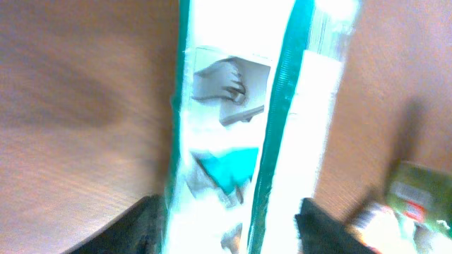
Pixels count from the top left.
1. if the hand moves 4.6 cm straight ahead, does it still fall short of the green packet at 263,49
[A] Yes
[B] No
[A]
2. You're trying to reach the green packet at 263,49. Move left or right?
[A] right
[B] left
[A]
3. Given the gripper's current pointing direction, how far ahead of the fingertips is the green-lidded jar?
[A] 13.4 cm
[B] 9.5 cm
[A]
4. How far left/right must the TCP travel to sit in line with the green-lidded jar?
[A] 22.0 cm right
[B] 22.0 cm left
[A]
5. In the gripper's own coordinates, how far up or down is the green packet at 263,49 from its approach axis?
[A] 5.7 cm up
[B] 5.7 cm down
[A]
